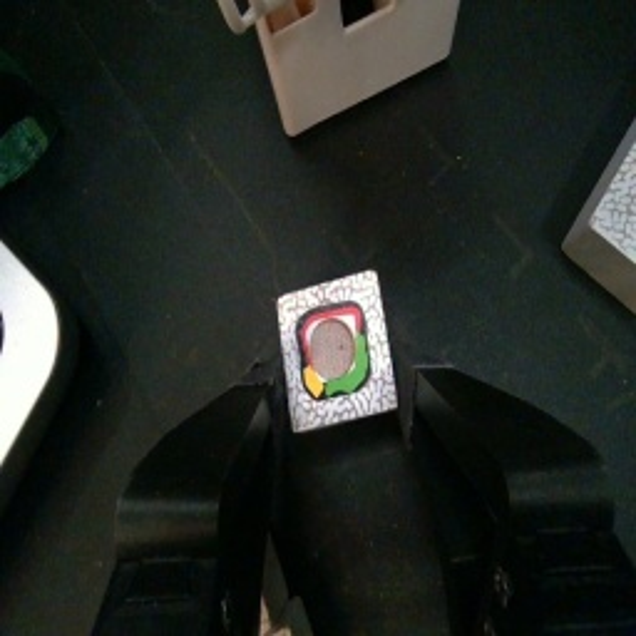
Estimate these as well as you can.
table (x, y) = 150,175
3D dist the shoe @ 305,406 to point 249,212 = no shoe in this image
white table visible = false
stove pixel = not found
